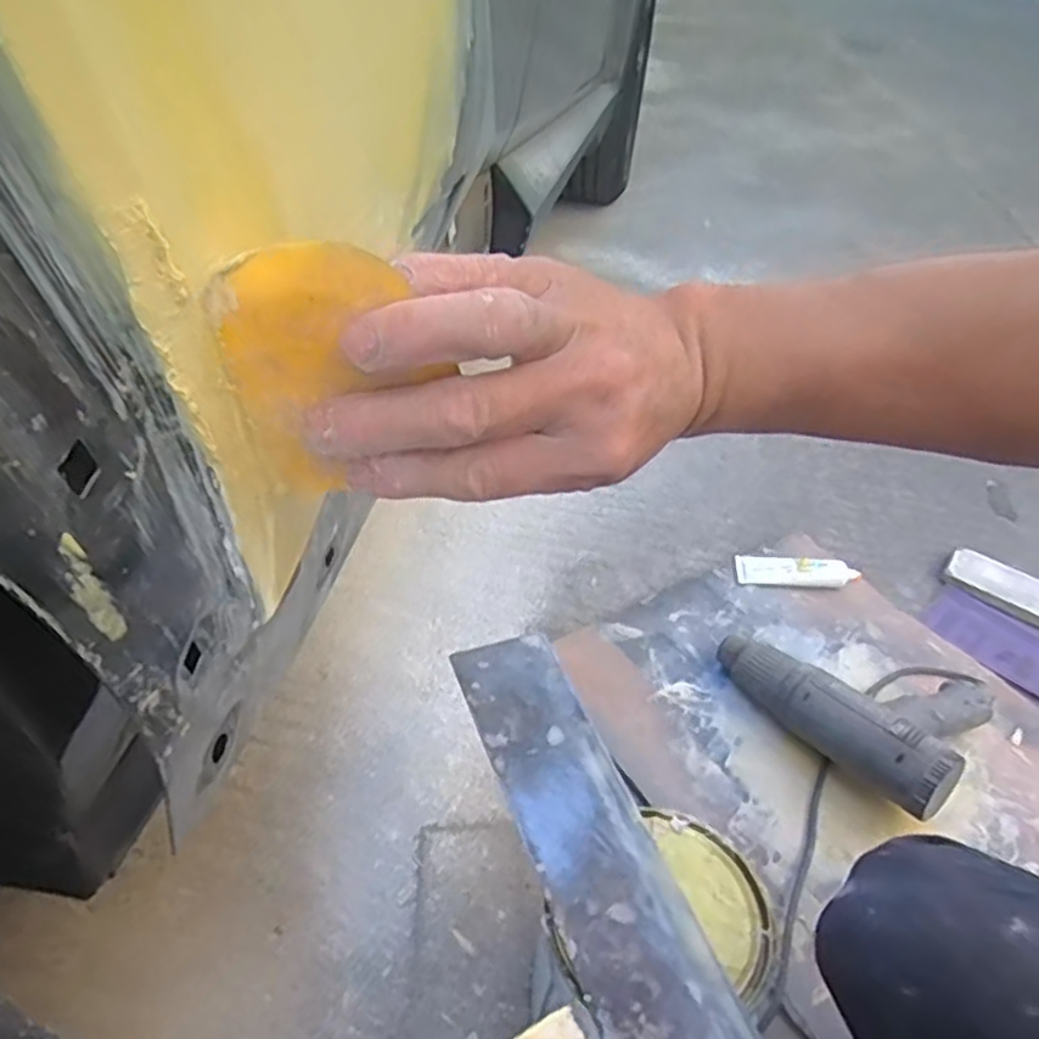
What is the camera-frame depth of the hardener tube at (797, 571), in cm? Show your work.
Edge pixels: (734, 570), (861, 574)
Physical span parallel to the image plane ≈ 16.2 cm
Apparent span = √((861 - 734)² + (574 - 570)²) = 127 px
Focal length ≈ 760 px
Distance = focal length · physical span / apparent span = 760 · 16.2 / 127 = 96.9 cm
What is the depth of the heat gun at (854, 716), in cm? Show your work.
Edge pixels: (720, 643), (964, 762)
Physical span parallel to the image plane ≈ 28.5 cm
Apparent span = √((964 - 720)² + (762 - 643)²) = 271 px
Distance = focal length · physical span / apparent span = 760 · 28.5 / 271 = 79.9 cm
